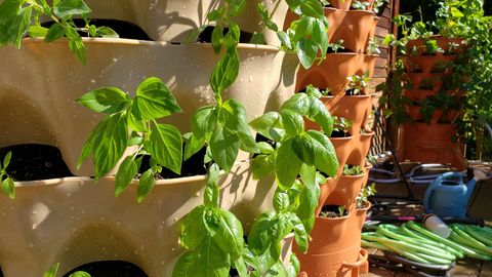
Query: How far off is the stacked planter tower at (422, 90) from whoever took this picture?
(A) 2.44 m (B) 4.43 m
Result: (B)
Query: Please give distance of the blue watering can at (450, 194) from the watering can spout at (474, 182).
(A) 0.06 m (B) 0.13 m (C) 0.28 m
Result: (C)
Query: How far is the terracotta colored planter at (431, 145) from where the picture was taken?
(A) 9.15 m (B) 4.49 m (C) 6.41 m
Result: (B)
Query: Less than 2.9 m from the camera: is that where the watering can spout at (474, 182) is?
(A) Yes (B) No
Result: (B)
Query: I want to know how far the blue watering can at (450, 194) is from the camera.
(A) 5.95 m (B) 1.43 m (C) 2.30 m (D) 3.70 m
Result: (D)
